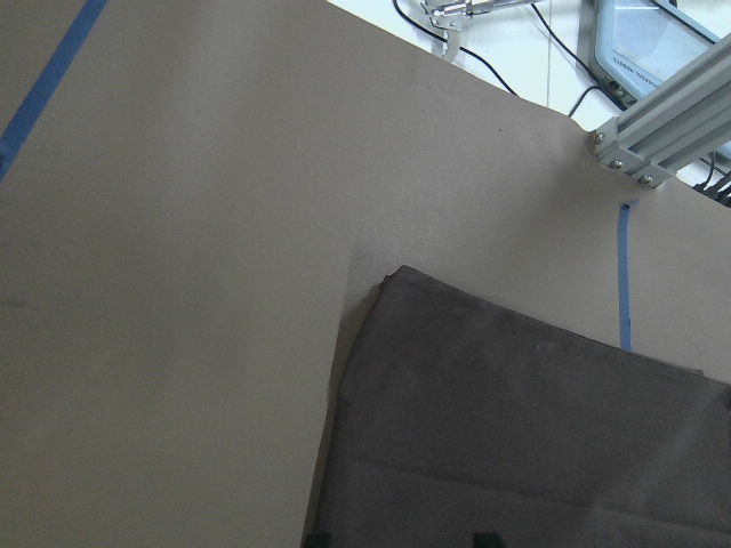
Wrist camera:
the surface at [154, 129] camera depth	29 cm.
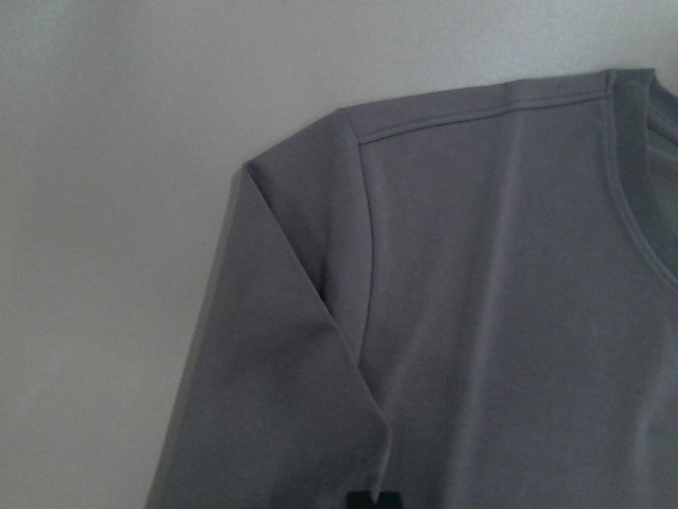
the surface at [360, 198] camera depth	22 cm.
